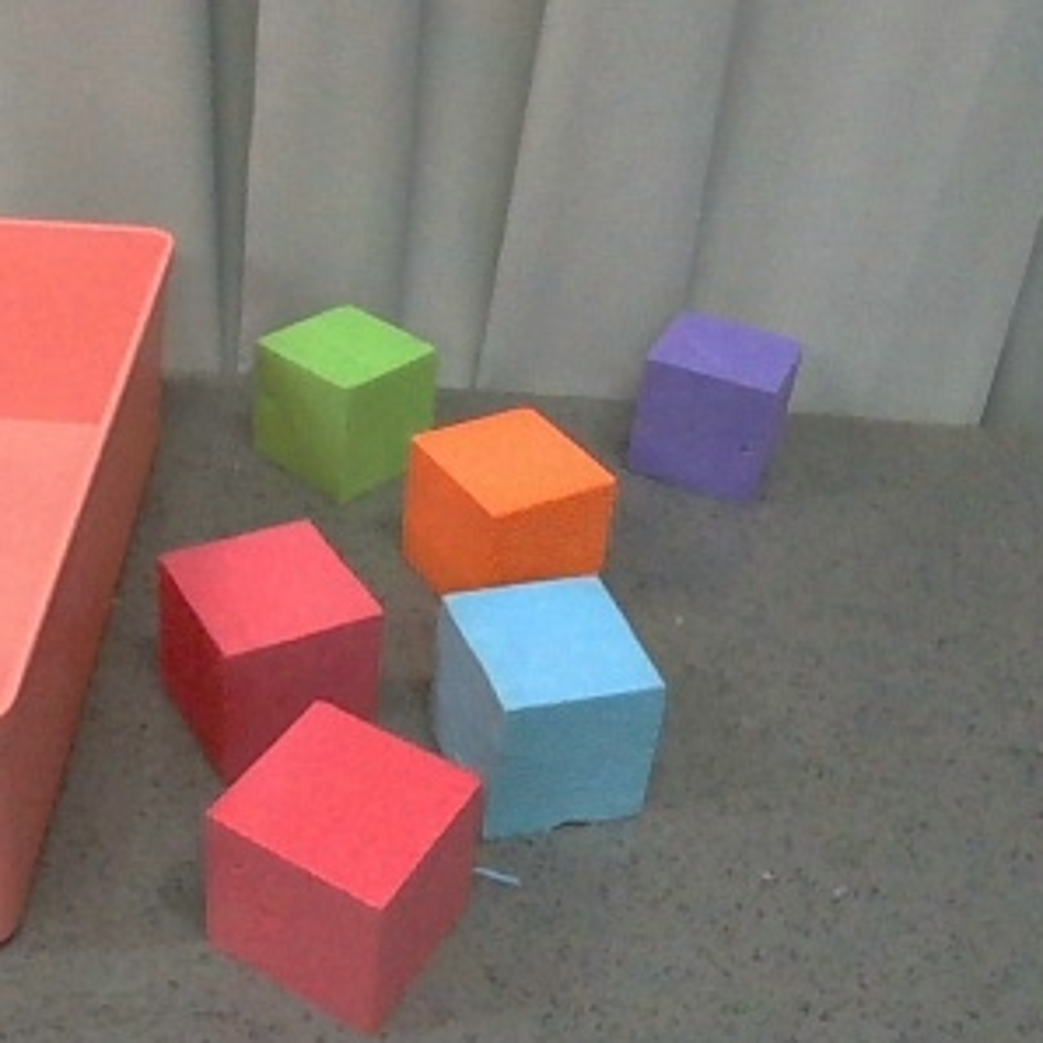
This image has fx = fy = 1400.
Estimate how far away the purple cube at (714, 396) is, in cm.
65.9
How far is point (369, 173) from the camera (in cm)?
66.7
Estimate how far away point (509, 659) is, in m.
0.457
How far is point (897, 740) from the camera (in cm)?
52.5
